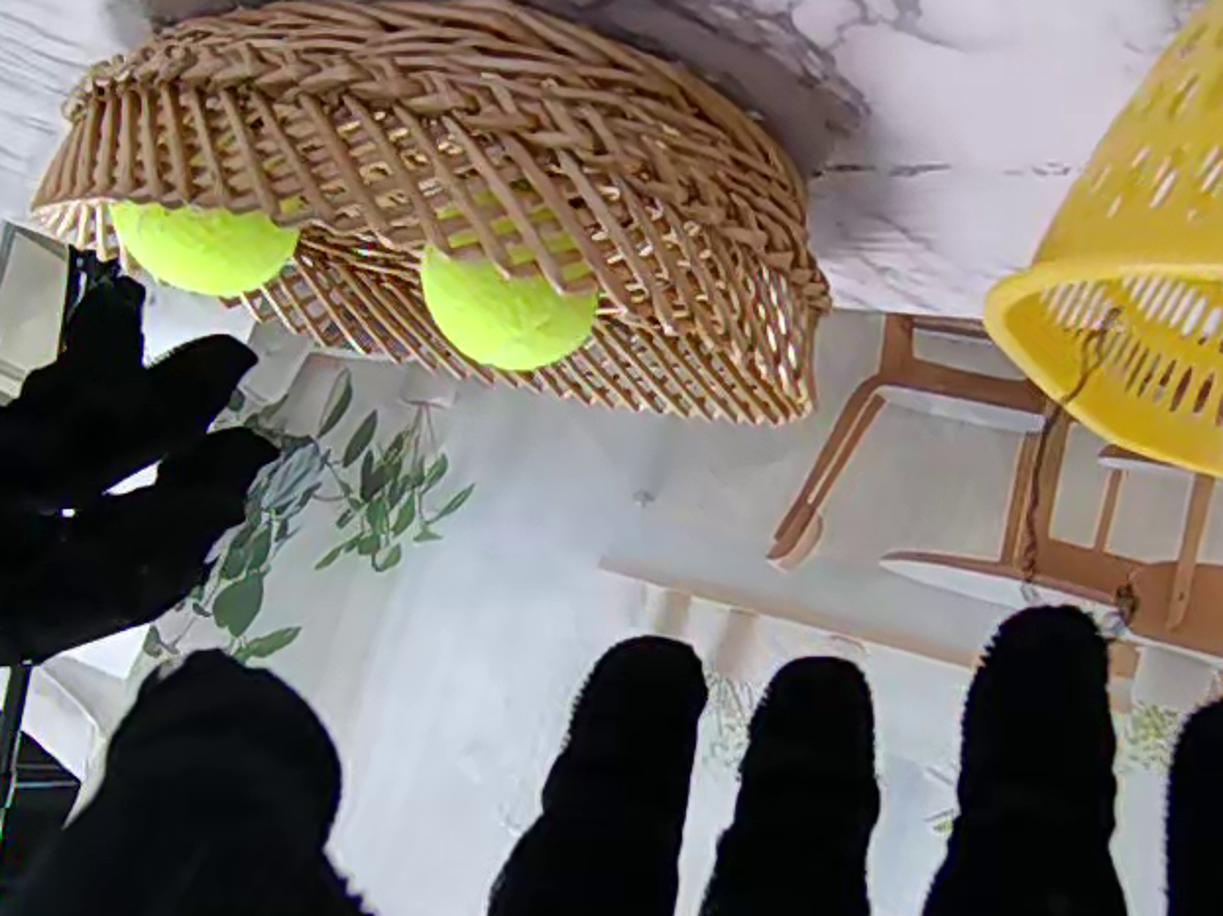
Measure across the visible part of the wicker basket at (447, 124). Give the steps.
Actual span: about 23.9 cm
Edge pixels: (76, 96), (815, 265)
Span in pixels = sqrt((815 - 76)^2 + (265 - 96)^2) = 758 px
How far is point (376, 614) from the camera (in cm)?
95.1
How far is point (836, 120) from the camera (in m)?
0.301
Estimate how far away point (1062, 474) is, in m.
0.705
